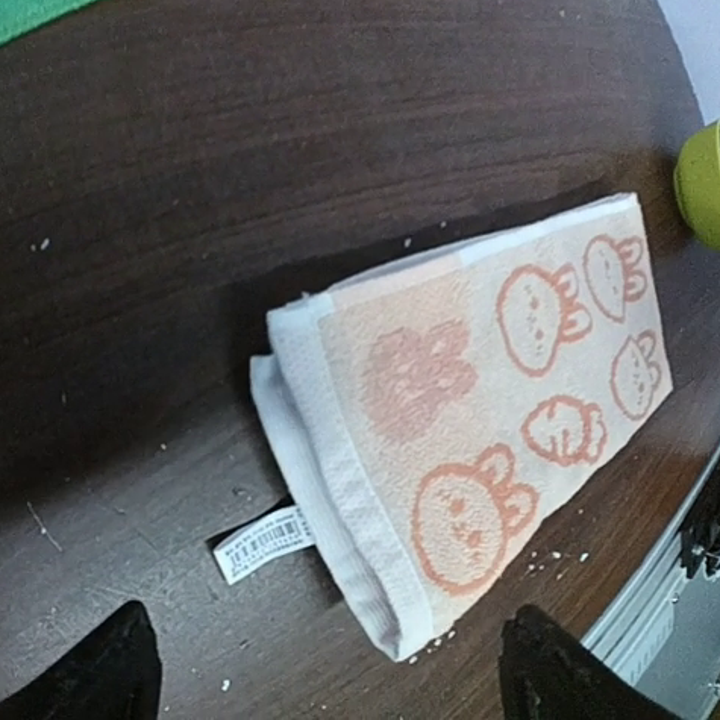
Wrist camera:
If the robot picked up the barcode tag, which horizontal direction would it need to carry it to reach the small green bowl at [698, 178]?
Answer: right
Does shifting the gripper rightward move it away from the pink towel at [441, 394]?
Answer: no
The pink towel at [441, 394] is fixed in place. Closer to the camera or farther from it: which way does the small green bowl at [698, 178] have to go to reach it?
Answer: closer
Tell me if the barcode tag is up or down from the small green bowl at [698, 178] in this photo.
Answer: down
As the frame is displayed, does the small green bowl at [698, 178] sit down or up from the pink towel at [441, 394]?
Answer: up
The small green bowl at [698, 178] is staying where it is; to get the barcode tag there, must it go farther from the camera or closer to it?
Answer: farther
